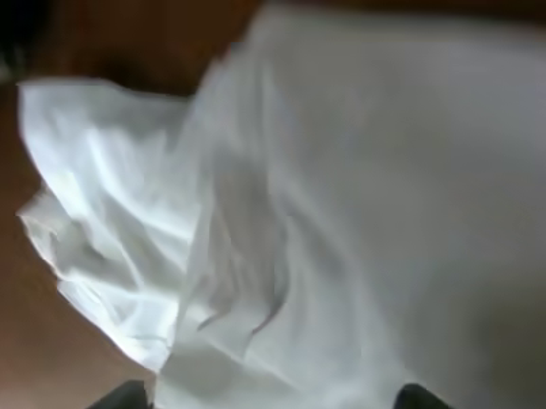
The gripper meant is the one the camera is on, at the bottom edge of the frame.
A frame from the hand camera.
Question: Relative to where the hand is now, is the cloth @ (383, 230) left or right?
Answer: right

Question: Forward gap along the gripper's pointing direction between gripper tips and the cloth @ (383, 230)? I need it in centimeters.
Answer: 7.7 cm

